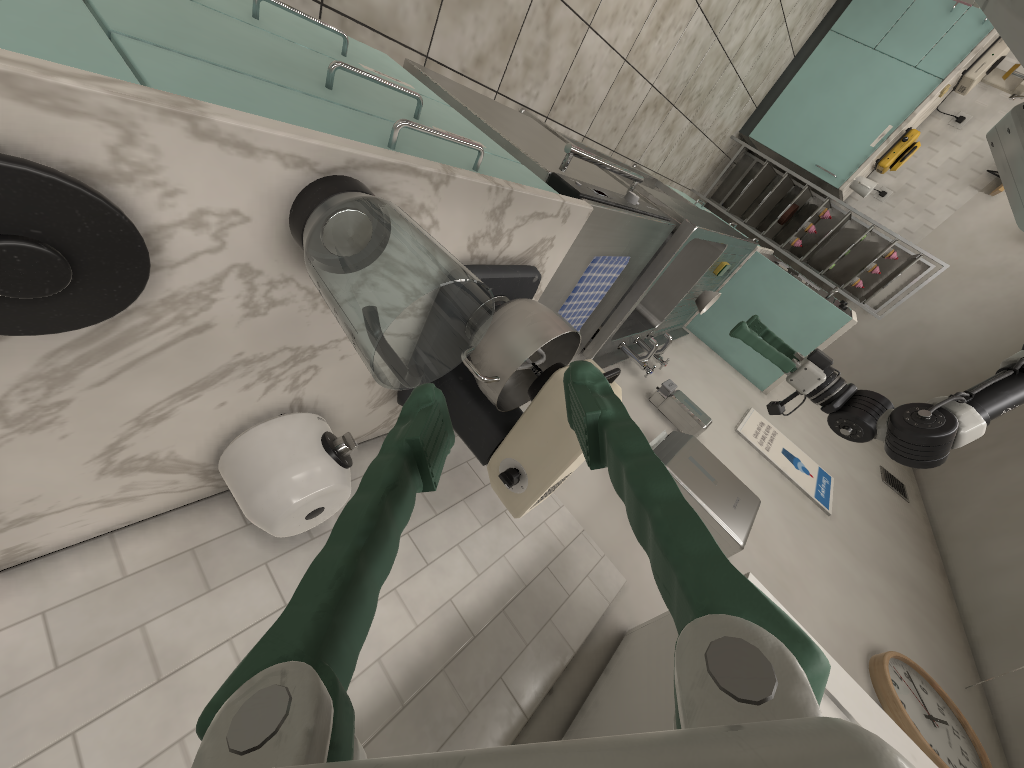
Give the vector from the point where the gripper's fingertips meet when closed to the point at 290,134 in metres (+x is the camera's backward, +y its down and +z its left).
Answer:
(-0.181, -0.240, 0.201)

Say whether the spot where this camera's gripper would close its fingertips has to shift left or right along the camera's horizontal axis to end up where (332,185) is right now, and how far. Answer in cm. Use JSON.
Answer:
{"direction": "left", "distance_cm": 18.1}

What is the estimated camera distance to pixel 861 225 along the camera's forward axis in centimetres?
310.9

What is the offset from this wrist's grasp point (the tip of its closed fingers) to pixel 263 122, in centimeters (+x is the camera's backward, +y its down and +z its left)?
(-17.1, -24.4, 22.0)

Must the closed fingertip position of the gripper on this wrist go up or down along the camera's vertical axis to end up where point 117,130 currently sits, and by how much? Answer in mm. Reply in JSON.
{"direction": "up", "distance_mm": 196}

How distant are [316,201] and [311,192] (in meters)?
0.014

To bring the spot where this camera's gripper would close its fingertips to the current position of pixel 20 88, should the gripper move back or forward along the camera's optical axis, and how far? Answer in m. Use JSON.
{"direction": "forward", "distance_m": 0.068}

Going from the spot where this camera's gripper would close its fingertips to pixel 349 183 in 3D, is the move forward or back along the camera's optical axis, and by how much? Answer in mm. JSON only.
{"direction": "forward", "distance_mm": 230}

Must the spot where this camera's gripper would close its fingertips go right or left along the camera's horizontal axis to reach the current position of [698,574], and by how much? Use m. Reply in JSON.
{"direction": "right", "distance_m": 0.039}

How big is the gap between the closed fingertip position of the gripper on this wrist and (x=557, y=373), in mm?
437

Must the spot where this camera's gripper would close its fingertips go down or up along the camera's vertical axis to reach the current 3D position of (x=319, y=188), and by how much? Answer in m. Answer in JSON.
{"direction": "up", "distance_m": 0.208}

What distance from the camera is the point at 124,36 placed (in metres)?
0.386

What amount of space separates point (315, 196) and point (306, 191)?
0.014m

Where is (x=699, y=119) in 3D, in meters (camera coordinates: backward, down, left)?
(-2.563, -1.742, -1.235)

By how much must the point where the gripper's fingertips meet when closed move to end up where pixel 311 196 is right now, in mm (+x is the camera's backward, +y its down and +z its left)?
(-215, -199, 200)

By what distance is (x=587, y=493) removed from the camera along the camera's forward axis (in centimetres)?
108.7

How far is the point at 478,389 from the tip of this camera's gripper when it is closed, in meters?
0.617

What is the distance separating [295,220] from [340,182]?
61mm

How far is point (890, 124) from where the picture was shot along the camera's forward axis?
252.2 centimetres

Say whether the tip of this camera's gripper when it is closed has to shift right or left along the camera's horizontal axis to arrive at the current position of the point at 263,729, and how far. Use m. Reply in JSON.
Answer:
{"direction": "left", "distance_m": 0.037}
